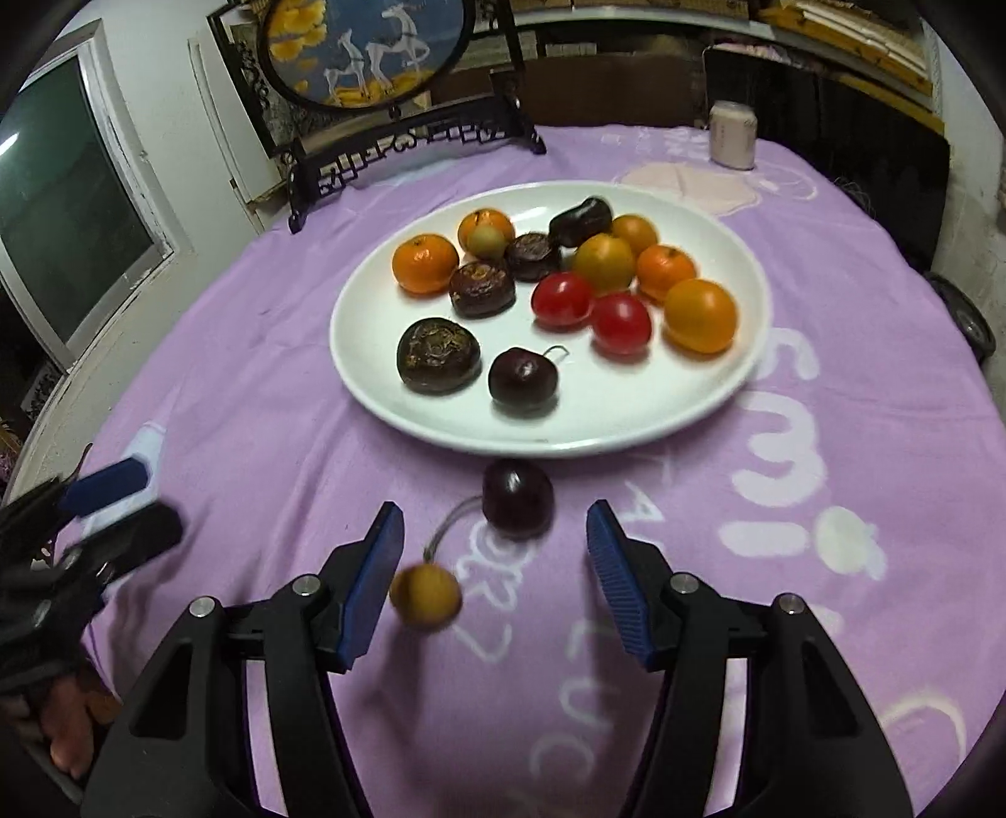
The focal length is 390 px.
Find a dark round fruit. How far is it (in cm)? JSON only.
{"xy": [519, 495], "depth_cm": 13.5}
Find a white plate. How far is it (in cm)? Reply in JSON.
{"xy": [609, 407], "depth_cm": 17.0}
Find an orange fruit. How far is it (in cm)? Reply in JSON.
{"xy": [424, 262], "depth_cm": 22.9}
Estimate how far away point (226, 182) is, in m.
0.963
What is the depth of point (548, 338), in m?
0.205
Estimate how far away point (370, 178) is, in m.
0.505
